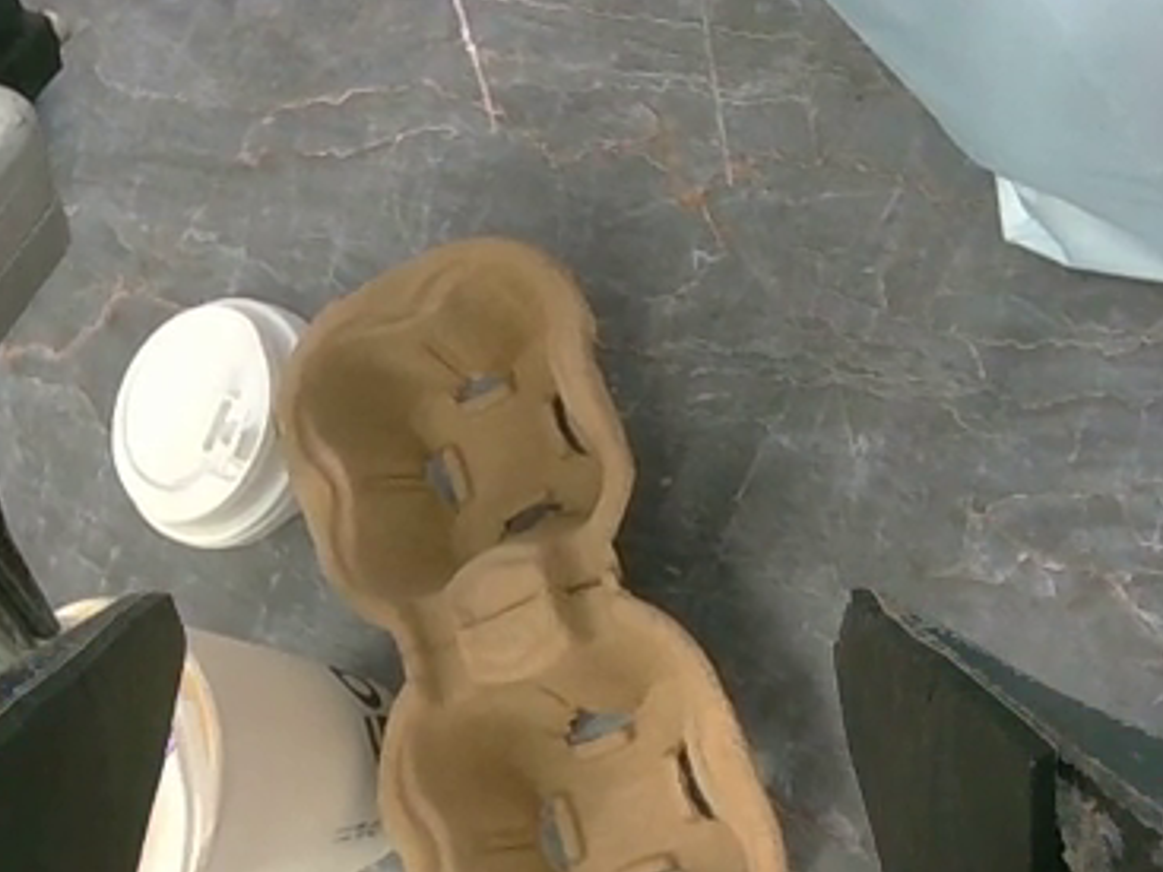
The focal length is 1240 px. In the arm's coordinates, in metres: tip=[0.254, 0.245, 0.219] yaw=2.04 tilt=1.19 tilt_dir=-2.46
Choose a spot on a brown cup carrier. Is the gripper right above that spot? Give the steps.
Brown cup carrier: pixel (575, 810)
Spot straight below the gripper: (876, 710)
Gap right in the picture ≈ -0.087 m
Gap up in the picture ≈ -0.024 m
Picture right, in the arm's axes = (cos(yaw), sin(yaw)) = (cos(2.04), sin(2.04)) = (-0.452, 0.892)
Picture up, in the arm's axes = (-sin(yaw), cos(yaw)) = (-0.892, -0.452)
Move = gap right · picture right + gap up · picture up = -0.087 · (-0.452, 0.892) + (-0.024) · (-0.892, -0.452) = (0.061, -0.067) m
Target = tip + move = (0.254, 0.245) + (0.061, -0.067) = (0.315, 0.178) m
Length of the move = √(0.061² + (-0.067)²) = 0.091 m
Lined up (within 0.02 m)? 0.091 ≥ 0.02, so no
